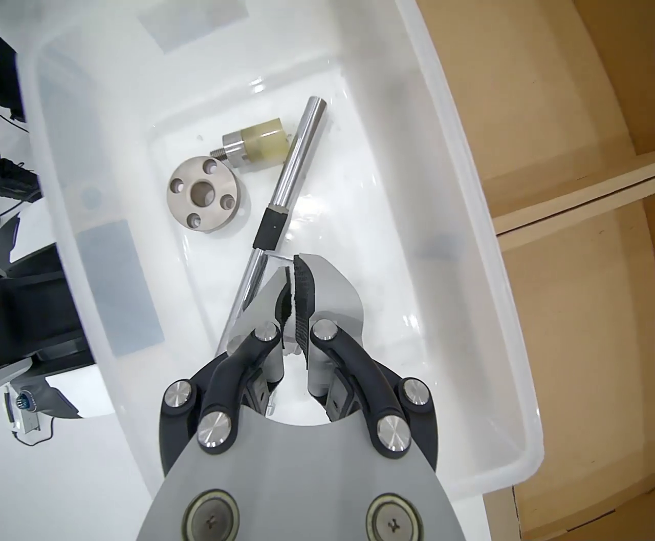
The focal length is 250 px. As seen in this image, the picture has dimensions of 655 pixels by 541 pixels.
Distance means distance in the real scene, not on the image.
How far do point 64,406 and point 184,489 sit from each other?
83.7cm

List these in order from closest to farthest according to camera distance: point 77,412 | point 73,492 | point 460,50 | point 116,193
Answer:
point 460,50, point 116,193, point 77,412, point 73,492

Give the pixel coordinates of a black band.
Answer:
(270, 229)

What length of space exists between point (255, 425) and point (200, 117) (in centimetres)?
22.6

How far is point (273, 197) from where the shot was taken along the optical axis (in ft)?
0.642

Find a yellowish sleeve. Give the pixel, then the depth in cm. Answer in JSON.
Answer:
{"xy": [256, 145], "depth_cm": 17.9}

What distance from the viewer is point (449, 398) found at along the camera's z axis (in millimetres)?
197

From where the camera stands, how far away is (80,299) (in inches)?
4.77

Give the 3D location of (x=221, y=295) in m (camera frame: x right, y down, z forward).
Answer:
(-0.081, 0.029, 0.211)

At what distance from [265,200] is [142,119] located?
0.125m

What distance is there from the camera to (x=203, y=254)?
0.210m

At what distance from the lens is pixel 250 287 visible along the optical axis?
20.2 centimetres

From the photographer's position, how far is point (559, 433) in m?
0.192

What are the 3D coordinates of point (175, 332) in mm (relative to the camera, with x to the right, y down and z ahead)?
(-123, 62, 214)

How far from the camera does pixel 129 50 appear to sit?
19.5 cm

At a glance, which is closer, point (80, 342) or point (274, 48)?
point (274, 48)

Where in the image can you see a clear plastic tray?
(460, 169)

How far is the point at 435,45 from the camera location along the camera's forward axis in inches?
7.10

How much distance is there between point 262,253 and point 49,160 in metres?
0.132

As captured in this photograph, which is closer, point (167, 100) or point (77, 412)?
point (167, 100)
